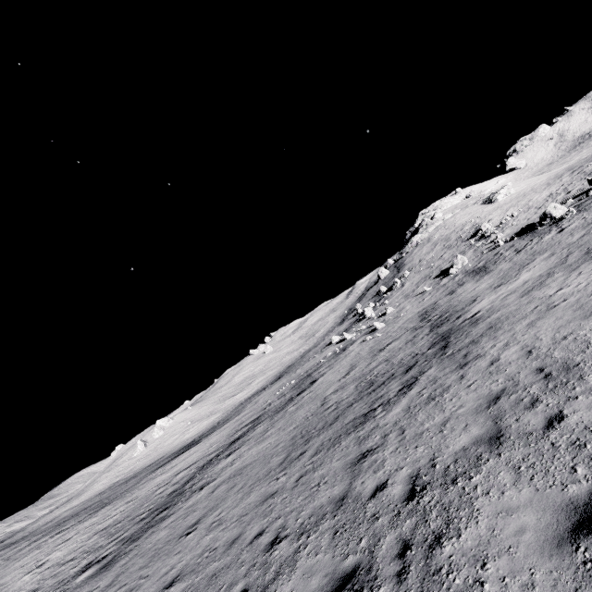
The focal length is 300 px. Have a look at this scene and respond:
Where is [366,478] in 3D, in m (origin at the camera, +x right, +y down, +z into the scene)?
(1.93, 4.98, 8.06)

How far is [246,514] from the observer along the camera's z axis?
10.4m

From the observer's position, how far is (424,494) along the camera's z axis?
6.29 m

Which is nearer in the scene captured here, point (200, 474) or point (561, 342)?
point (561, 342)

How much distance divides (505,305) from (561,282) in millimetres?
2289

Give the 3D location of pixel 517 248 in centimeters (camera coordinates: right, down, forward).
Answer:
(1969, -423, 2631)

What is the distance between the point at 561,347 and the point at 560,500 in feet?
17.7

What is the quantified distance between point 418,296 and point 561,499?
112 ft

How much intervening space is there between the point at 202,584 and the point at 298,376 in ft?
96.1

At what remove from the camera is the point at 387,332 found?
27734 mm

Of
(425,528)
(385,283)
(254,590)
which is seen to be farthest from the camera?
(385,283)

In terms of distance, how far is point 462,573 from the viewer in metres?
4.37

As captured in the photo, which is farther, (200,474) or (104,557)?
(200,474)

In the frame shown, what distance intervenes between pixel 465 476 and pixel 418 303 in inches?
1099

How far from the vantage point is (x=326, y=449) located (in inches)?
453

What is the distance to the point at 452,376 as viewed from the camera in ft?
35.3

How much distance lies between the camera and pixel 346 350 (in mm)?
32906

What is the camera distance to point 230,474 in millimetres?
15969

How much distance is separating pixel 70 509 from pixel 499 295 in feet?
213

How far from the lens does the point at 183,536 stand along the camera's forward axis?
12000 mm

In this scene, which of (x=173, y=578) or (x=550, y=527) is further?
(x=173, y=578)

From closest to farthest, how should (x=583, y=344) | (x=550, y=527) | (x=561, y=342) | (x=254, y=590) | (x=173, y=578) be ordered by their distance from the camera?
(x=550, y=527) → (x=254, y=590) → (x=583, y=344) → (x=561, y=342) → (x=173, y=578)

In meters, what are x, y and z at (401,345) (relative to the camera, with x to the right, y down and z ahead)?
(7.02, 3.28, 19.62)
